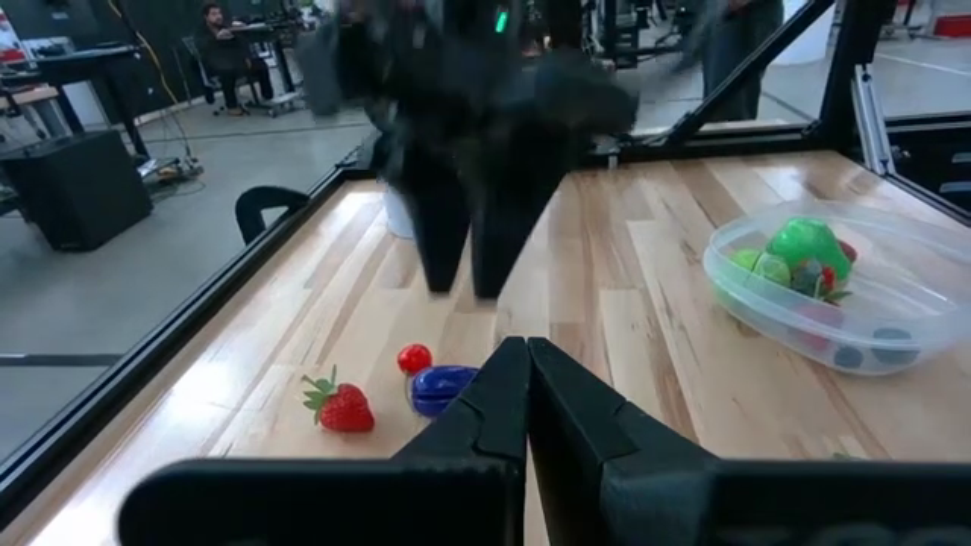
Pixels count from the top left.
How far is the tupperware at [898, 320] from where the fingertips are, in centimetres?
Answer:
30.7
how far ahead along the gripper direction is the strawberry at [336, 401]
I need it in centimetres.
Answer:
17.5
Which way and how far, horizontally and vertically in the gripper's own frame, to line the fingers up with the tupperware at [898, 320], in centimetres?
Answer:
24.1 right / 7.1 down
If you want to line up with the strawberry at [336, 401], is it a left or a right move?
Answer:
left
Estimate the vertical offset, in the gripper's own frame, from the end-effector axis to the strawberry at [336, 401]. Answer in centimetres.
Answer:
12.9 down
